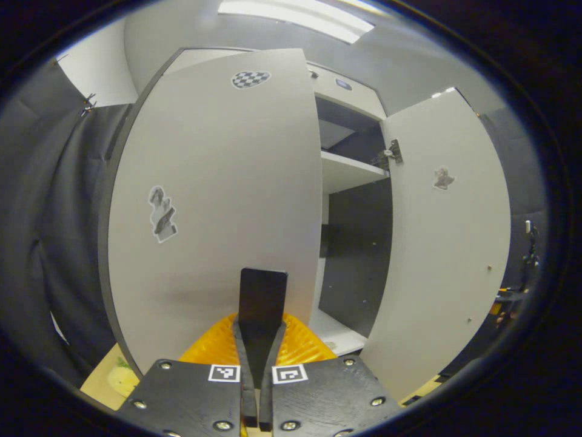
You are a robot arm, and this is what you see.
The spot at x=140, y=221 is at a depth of 9.7 cm.
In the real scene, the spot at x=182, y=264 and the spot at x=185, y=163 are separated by 7.6 cm, point to point.
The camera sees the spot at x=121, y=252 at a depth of 9.0 cm.
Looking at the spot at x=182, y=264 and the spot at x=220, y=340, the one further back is the spot at x=182, y=264.
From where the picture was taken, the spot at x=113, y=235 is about 8.9 cm away.
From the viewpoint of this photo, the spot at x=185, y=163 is 11.0 cm away.
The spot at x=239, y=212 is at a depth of 11.9 cm.
